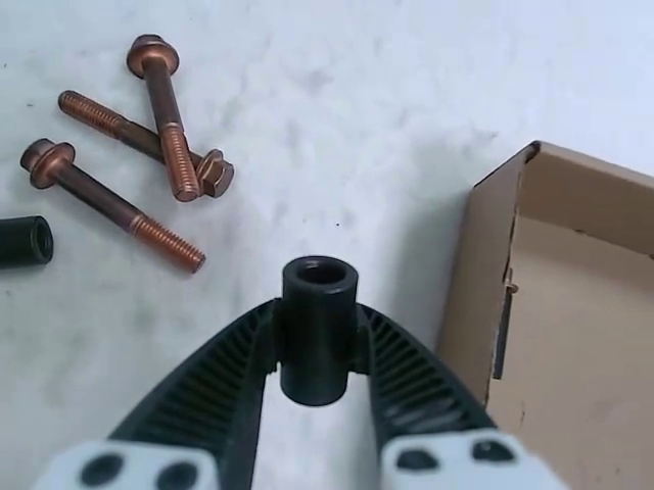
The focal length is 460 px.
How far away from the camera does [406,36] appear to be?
0.763ft

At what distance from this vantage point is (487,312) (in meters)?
0.16

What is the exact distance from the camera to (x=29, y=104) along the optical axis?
0.19 m

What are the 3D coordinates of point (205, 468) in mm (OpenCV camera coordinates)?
(-20, 35, 72)

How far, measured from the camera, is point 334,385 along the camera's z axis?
0.410 ft

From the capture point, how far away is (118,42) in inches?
8.07

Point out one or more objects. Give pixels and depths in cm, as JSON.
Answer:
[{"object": "cardboard box", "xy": [494, 275], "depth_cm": 16.9}, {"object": "black sleeve", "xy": [319, 332], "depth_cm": 11.7}]

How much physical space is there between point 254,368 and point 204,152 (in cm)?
12.3

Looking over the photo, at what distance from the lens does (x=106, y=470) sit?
0.07m

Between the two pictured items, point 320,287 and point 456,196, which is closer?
point 320,287

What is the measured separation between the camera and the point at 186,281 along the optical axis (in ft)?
0.61

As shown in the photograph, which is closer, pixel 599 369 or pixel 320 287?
pixel 320 287

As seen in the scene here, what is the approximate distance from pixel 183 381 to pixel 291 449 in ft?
0.32

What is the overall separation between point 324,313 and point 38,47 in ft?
0.60

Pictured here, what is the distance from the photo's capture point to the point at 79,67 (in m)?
0.20

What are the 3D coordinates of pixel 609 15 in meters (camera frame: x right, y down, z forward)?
(0.154, -0.130, 0.260)

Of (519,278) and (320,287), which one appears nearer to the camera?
(320,287)

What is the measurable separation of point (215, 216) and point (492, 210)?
114 millimetres
